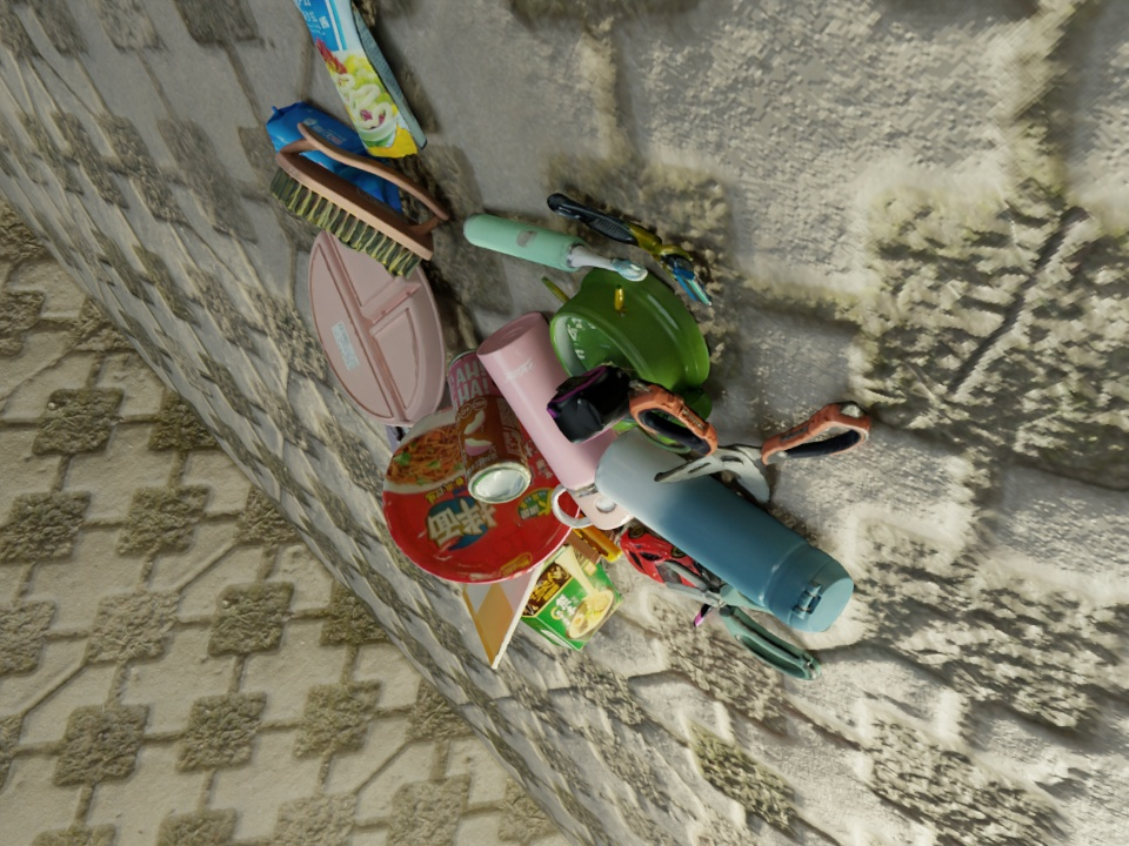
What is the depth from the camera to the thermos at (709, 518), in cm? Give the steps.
Edges: (605, 449), (840, 614)
Physical size parallel to the image plane ≈ 22.7 cm
Size in the image = √((840 - 605)² + (614 - 449)²) = 287 px
Focal length ≈ 1080 px
Depth = focal length · physical size / size in the image = 1080 · 22.7 / 287 = 85.4 cm
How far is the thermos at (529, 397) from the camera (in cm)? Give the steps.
Edges: (502, 326), (625, 524)
Physical size parallel to the image plane ≈ 20.4 cm
Size in the image = √((625 - 502)² + (524 - 326)²) = 233 px
Depth = focal length · physical size / size in the image = 1080 · 20.4 / 233 = 94.6 cm
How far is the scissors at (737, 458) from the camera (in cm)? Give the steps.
Edges: (632, 417), (868, 438)
Physical size parallel to the image plane ≈ 16.1 cm
Size in the image = √((868 - 632)² + (438 - 417)²) = 237 px
Depth = focal length · physical size / size in the image = 1080 · 16.1 / 237 = 73.4 cm
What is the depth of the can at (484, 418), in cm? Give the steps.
Edges: (473, 351), (500, 504)
Physical size parallel to the image plane ≈ 14.4 cm
Size in the image = √((500 - 473)² + (504 - 351)²) = 155 px
Depth = focal length · physical size / size in the image = 1080 · 14.4 / 155 = 100.3 cm
